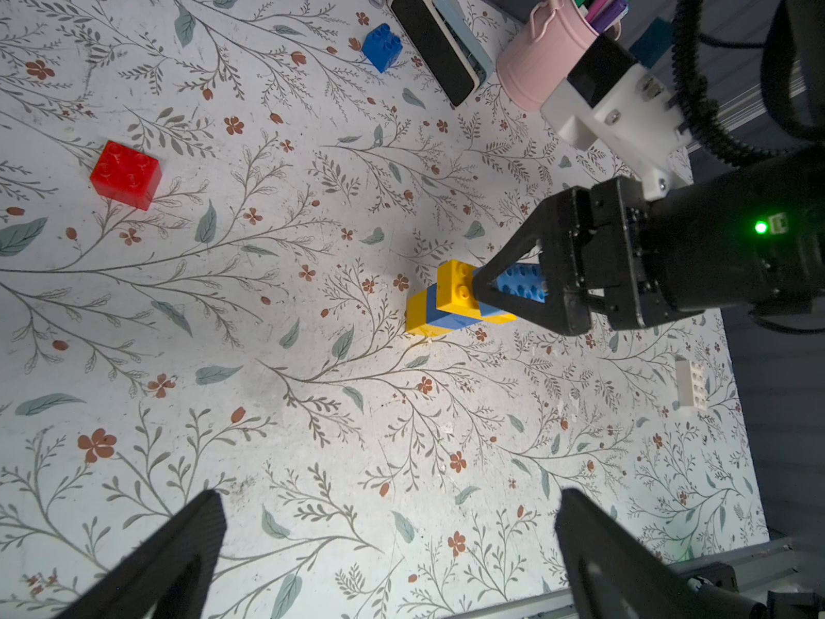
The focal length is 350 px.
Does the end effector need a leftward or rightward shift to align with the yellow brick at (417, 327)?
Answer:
I'm going with right.
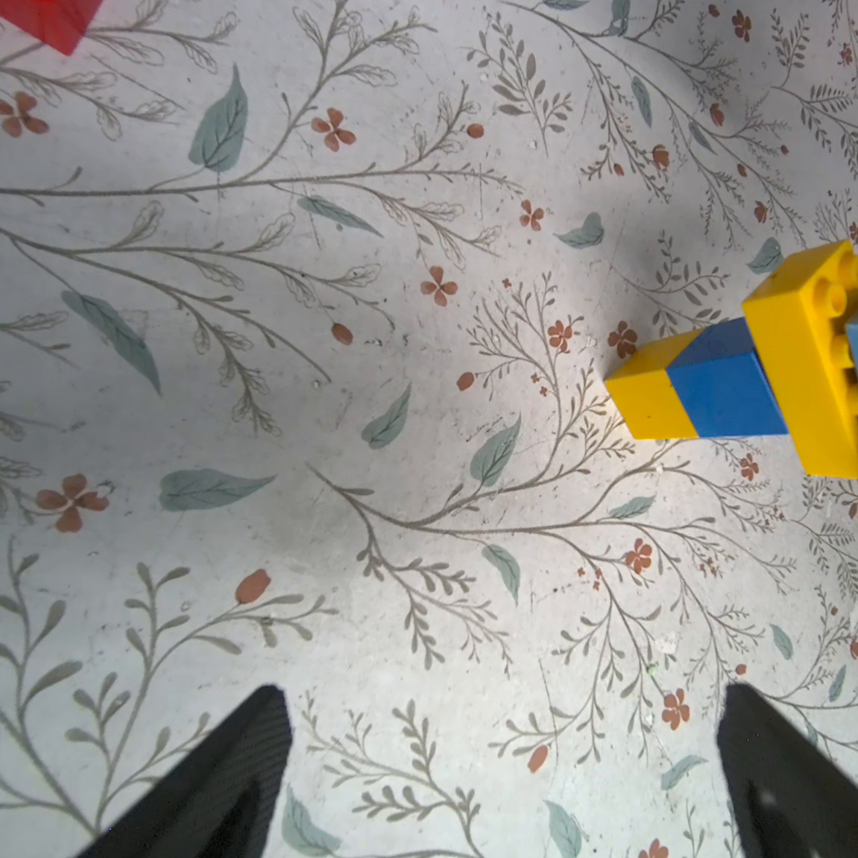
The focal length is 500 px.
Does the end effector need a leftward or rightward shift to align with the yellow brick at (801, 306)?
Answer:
I'm going with right.
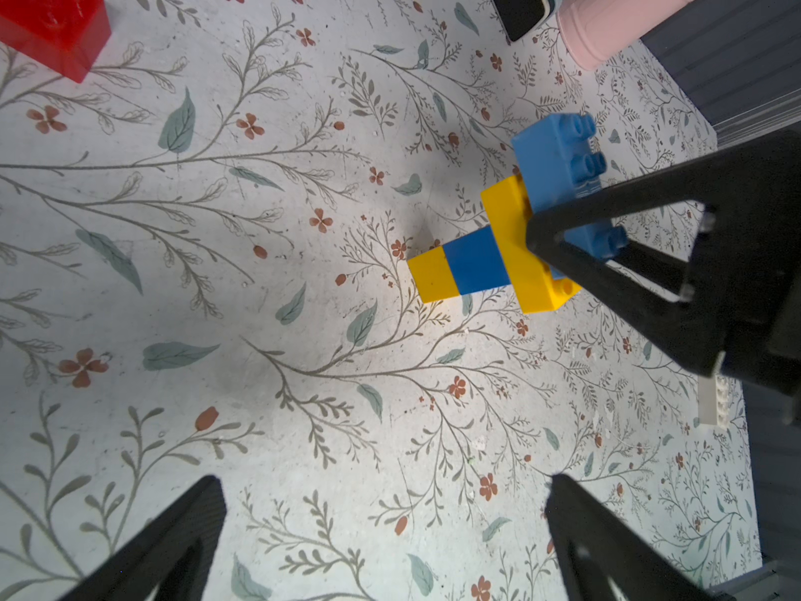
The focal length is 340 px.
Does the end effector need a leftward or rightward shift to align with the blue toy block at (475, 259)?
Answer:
I'm going with right.
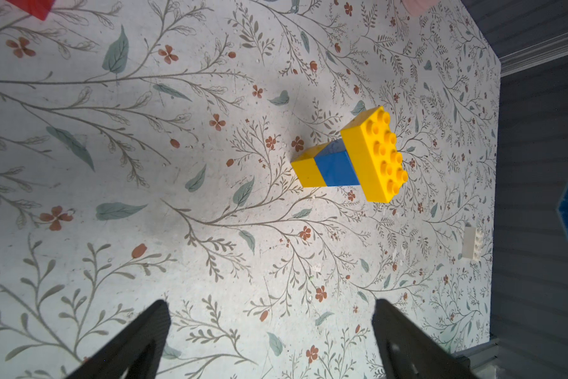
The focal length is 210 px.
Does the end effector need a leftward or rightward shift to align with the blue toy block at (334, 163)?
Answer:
I'm going with right.
